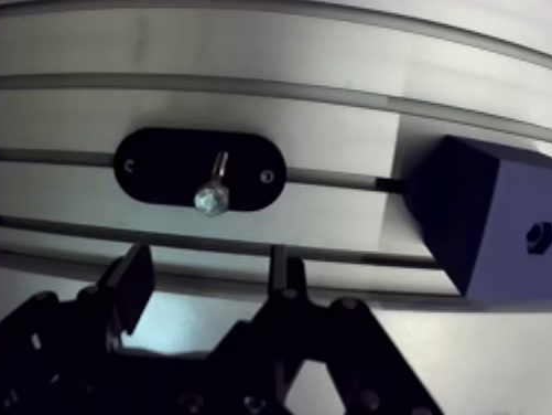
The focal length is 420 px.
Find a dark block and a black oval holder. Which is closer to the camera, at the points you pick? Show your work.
Dark block: pixel (501, 202), depth ~ 18.5 cm
Black oval holder: pixel (164, 156), depth ~ 23.5 cm
Compare the depths: 18.5 < 23.5
Answer: dark block
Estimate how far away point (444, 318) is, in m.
0.276
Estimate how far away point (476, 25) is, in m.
0.220
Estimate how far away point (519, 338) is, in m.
0.286
